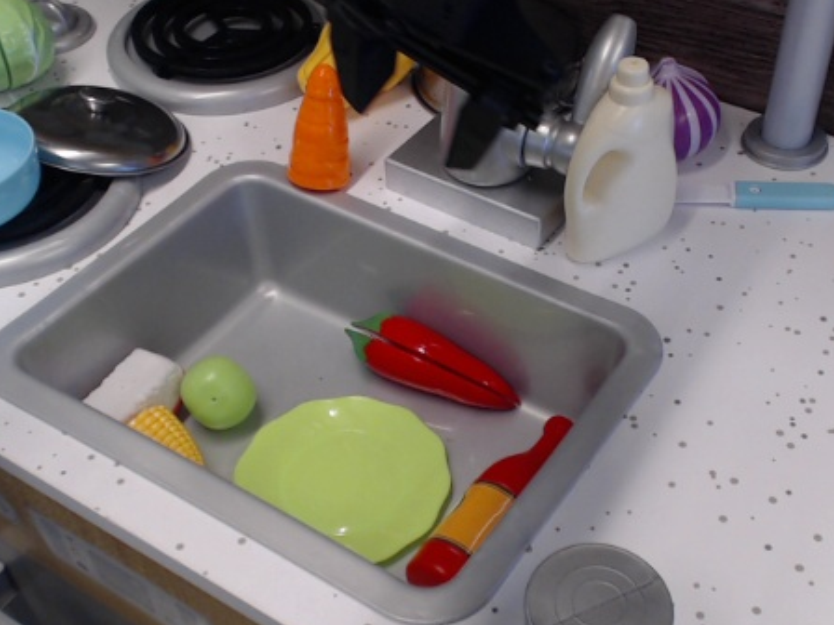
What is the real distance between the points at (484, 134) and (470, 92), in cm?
1.8
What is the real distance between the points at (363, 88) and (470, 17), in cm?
7.8
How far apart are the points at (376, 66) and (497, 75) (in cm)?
6.9
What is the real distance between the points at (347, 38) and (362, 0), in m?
0.015
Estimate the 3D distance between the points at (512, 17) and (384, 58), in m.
0.072
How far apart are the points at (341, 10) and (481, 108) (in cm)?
6.3
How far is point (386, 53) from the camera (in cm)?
45.9
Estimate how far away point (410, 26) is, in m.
0.401
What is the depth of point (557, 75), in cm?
40.2
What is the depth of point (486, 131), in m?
0.422
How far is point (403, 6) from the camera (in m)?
0.398
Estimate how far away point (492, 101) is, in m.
0.411
